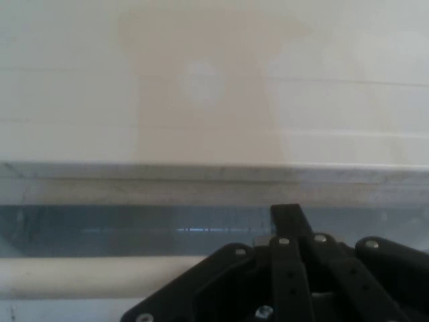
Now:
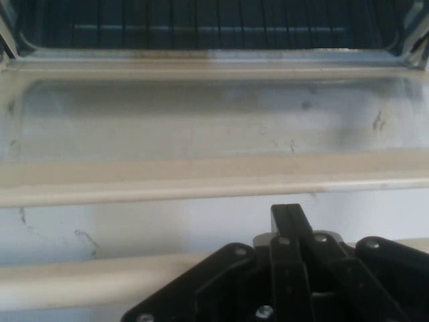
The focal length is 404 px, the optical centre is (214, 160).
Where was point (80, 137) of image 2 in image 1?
out of view
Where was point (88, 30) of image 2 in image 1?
[91, 234]
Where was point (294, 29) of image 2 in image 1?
hidden
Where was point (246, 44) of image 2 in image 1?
hidden
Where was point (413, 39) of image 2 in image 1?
hidden
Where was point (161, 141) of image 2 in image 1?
out of view
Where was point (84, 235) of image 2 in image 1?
out of view
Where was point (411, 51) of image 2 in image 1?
hidden
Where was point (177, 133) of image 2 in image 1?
out of view
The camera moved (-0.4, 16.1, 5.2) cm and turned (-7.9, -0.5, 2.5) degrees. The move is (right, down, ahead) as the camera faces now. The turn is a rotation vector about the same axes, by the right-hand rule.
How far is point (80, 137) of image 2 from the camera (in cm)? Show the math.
Same point in image 1: out of view, so can't triangulate
Depth by eye ≈ 40.1 cm
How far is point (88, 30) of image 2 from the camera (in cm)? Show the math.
Same point in image 1: (91, 234)
Lens distortion: small
Without the rotation = (91, 234) rotated by (7.9, 0.5, -2.5) degrees = (99, 182)
Parallax in y = 182 − 30 = 152 px
Pixels from centre = 182 − 160 = 22 px
Depth = (focal length × move down − pixels from centre × move ahead) ÷ parallax = (404 × 16.1 − 22 × 5.2) ÷ 152 = (6504.4 − 114.4) ÷ 152 = 6390 ÷ 152 = 42.0 cm
